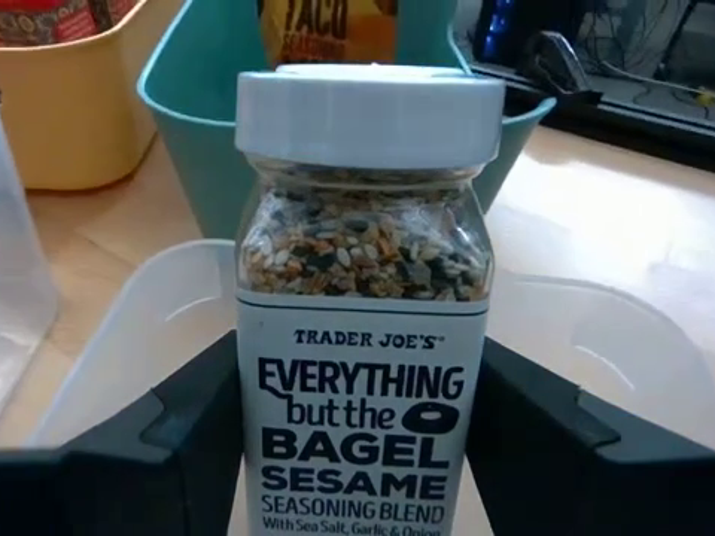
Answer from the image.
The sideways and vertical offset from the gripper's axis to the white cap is 0.6 cm to the left and 5.2 cm up.
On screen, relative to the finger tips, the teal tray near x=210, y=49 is higher.
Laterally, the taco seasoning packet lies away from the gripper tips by 0.8 cm to the left.
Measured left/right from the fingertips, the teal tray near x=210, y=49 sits 6.5 cm to the left.
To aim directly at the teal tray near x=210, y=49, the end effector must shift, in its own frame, up.
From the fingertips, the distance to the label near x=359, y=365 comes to 3.3 cm.
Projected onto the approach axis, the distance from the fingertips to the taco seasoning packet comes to 15.6 cm.
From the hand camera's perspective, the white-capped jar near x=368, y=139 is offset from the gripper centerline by 4.9 cm up.
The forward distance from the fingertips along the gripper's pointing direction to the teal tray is 18.8 cm.
